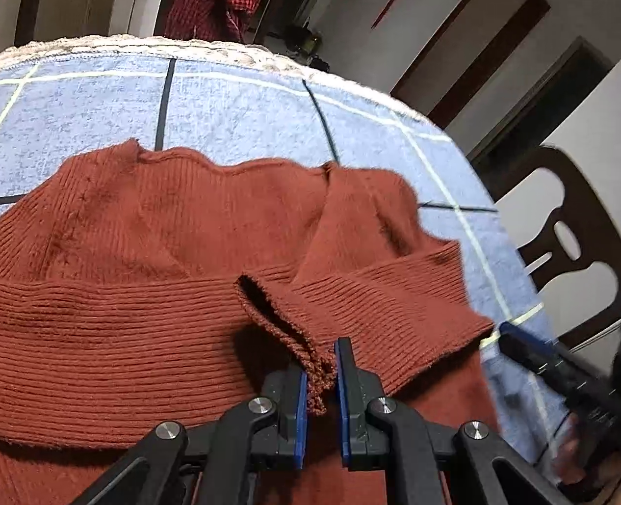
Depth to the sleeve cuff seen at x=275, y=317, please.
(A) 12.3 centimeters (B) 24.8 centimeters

A

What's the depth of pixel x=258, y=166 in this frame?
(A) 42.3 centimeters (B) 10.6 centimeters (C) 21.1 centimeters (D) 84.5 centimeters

C

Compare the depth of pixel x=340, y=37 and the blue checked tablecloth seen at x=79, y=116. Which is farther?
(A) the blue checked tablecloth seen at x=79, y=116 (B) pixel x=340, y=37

B

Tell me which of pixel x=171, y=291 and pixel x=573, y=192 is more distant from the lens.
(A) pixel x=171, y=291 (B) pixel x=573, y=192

B

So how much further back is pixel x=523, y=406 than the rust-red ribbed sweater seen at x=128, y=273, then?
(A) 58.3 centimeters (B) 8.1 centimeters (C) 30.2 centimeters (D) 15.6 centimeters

B

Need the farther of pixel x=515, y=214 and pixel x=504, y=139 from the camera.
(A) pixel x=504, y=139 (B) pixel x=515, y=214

A

